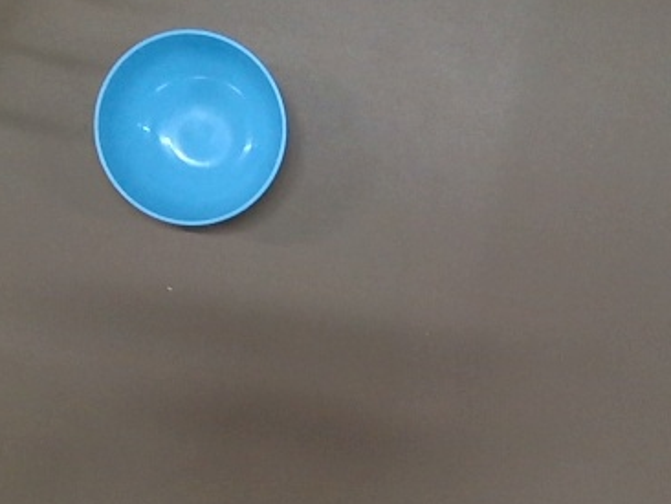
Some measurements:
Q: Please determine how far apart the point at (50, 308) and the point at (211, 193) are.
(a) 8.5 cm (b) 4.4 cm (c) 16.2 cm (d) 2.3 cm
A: (c)
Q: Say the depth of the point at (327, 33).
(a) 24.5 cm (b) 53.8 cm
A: (b)
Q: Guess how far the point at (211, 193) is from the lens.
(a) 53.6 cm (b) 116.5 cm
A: (a)
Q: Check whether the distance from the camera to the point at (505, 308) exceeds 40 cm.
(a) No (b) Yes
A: (b)
